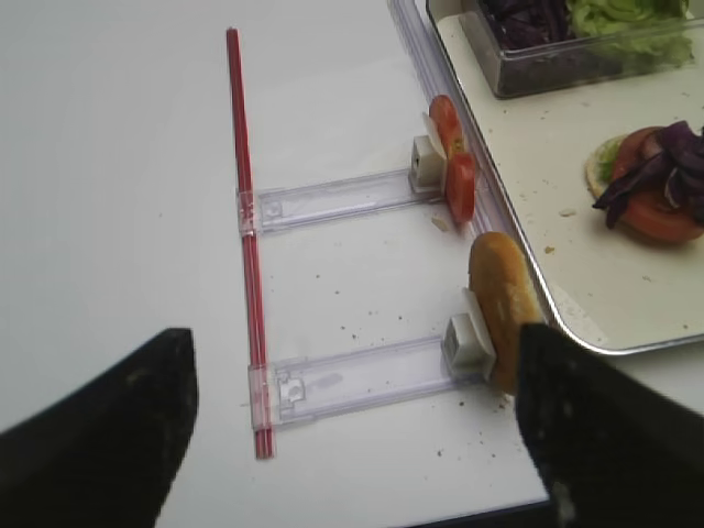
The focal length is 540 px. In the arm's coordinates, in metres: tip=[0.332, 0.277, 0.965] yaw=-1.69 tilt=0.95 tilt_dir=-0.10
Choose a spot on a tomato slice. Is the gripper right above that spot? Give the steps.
Tomato slice: at (460, 167)
Where the gripper would land: (363, 497)
Gap right in the picture ≈ 0.066 m
Gap up in the picture ≈ 0.185 m
Picture right, in the arm's axes = (cos(yaw), sin(yaw)) = (cos(-1.69), sin(-1.69)) = (-0.119, -0.993)
Picture up, in the arm's axes = (-sin(yaw), cos(yaw)) = (0.993, -0.119)
Move = gap right × picture right + gap up × picture up = 0.066 × (-0.119, -0.993) + 0.185 × (0.993, -0.119) = (0.176, -0.088) m
Goal = tip + move = (0.332, 0.277) + (0.176, -0.088) = (0.508, 0.189) m
Length of the move = √(0.176² + (-0.088)²) = 0.197 m
Lined up (within 0.02 m)? 0.197 ≥ 0.02, so no
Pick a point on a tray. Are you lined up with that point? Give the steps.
Tray: at (624, 296)
Where the gripper would land: (363, 497)
Gap right in the picture ≈ 0.171 m
Gap up in the picture ≈ 0.115 m
Picture right, in the arm's axes = (cos(yaw), sin(yaw)) = (cos(-1.69), sin(-1.69)) = (-0.119, -0.993)
Picture up, in the arm's axes = (-sin(yaw), cos(yaw)) = (0.993, -0.119)
Move = gap right × picture right + gap up × picture up = 0.171 × (-0.119, -0.993) + 0.115 × (0.993, -0.119) = (0.094, -0.183) m
Goal = tip + move = (0.332, 0.277) + (0.094, -0.183) = (0.426, 0.094) m
Length of the move = √(0.094² + (-0.183)²) = 0.206 m
Lined up (within 0.02 m)? 0.206 ≥ 0.02, so no
